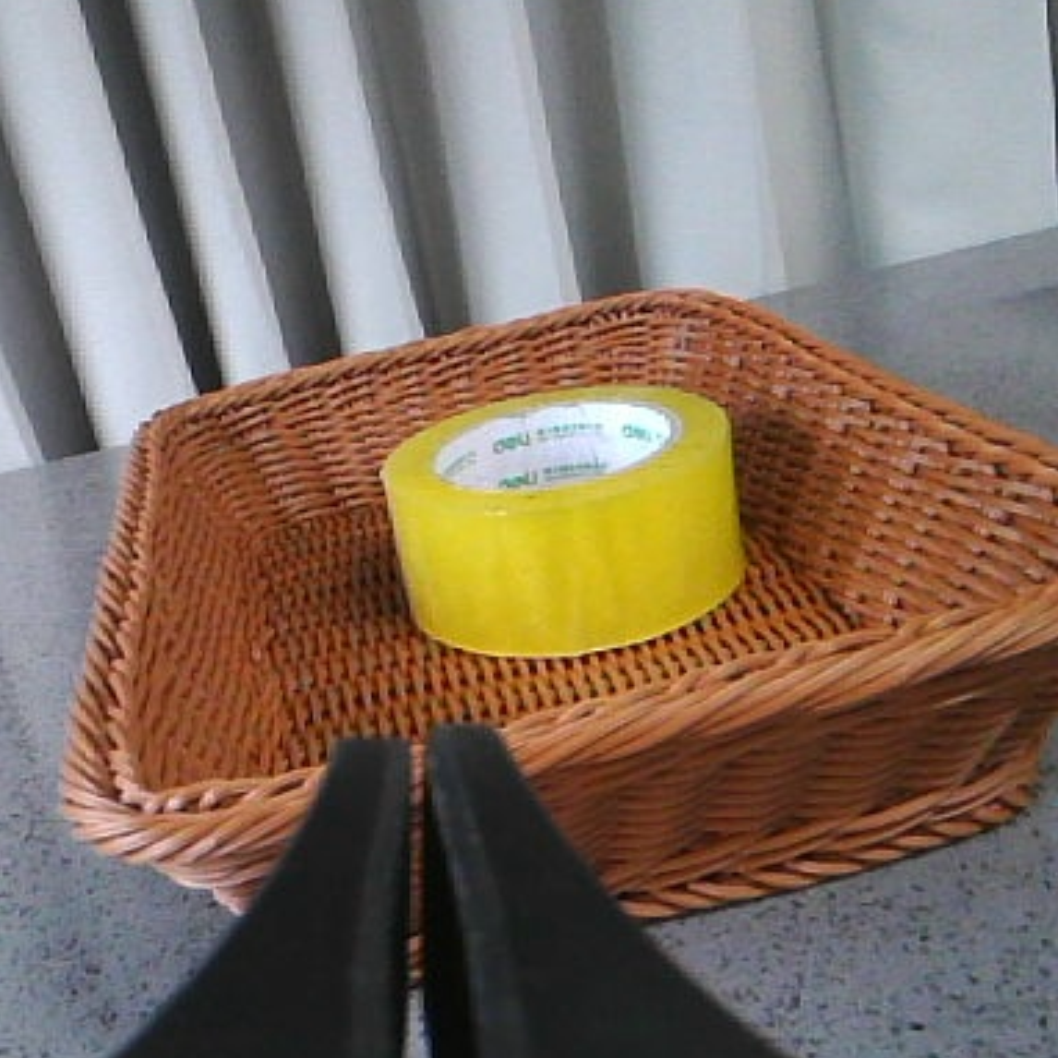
Question: Judging by the image, how wide do you think the tape is?
Answer: approx. 103 mm

Question: Checking: how far is the tape from my camera right now?
Answer: approx. 375 mm

Question: How far are the tape at column 560, row 519 and the brown wicker basket at column 948, row 574 from each other?
Answer: approx. 101 mm

